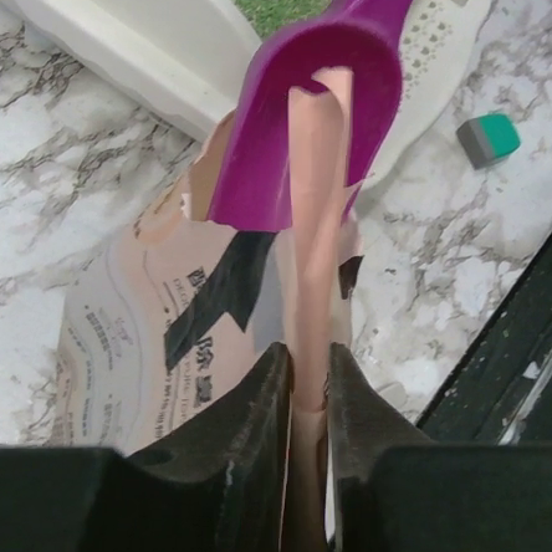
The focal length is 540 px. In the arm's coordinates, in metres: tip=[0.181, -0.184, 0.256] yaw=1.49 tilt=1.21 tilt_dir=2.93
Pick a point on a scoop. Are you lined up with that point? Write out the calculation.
Scoop: at (347, 37)
Spot straight below the gripper: (309, 353)
Gap right in the image ≈ 0.012 m
Gap up in the image ≈ 0.110 m
Image right, in the arm's axes = (cos(yaw), sin(yaw)) = (cos(1.49), sin(1.49)) = (0.081, 0.997)
Image up, in the arm's axes = (-sin(yaw), cos(yaw)) = (-0.997, 0.081)
Move = gap right × image right + gap up × image up = 0.012 × (0.081, 0.997) + 0.110 × (-0.997, 0.081) = (-0.109, 0.021) m
New position = tip + move = (0.181, -0.184) + (-0.109, 0.021) = (0.072, -0.163) m
Distance to move = √((-0.109)² + 0.021²) = 0.111 m
Lined up (within 0.02 m)? 0.111 ≥ 0.02, so no
